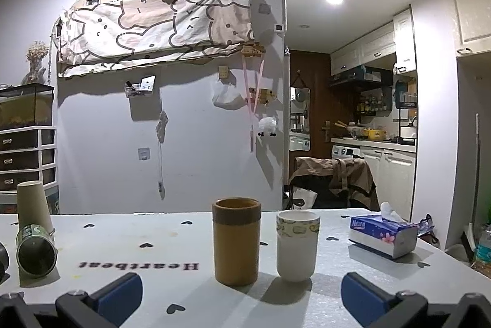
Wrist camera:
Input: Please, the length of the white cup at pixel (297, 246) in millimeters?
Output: about 108 mm
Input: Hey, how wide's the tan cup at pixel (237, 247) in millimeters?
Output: about 68 mm
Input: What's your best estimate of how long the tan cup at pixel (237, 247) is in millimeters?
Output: about 133 mm
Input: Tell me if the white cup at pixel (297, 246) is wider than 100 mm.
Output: no
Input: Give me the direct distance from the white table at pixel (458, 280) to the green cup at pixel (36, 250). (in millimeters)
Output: about 691 mm
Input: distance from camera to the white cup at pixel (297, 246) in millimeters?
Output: about 422 mm
